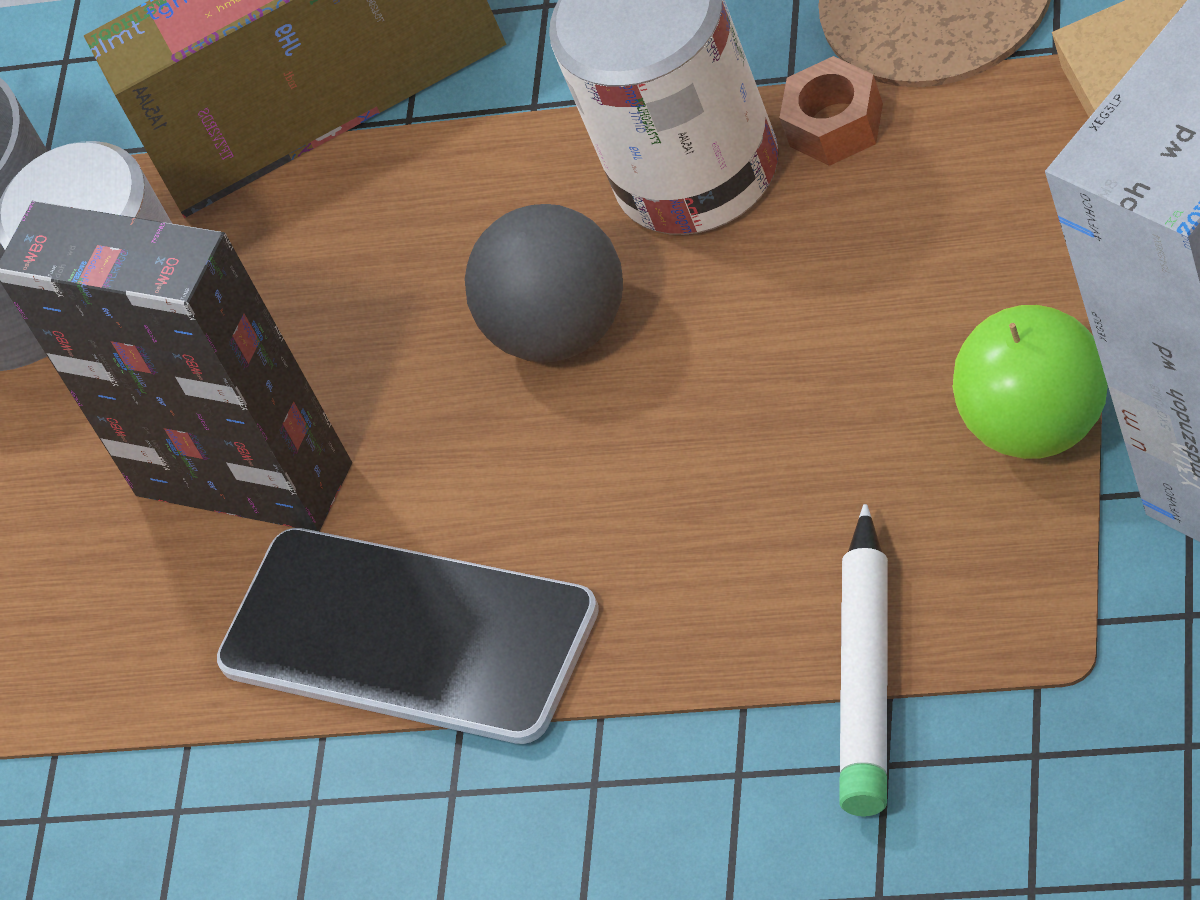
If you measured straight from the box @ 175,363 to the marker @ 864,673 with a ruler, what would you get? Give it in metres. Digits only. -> 0.30
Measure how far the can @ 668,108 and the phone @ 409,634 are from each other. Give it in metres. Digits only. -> 0.24
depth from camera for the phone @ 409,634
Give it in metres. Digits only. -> 1.72
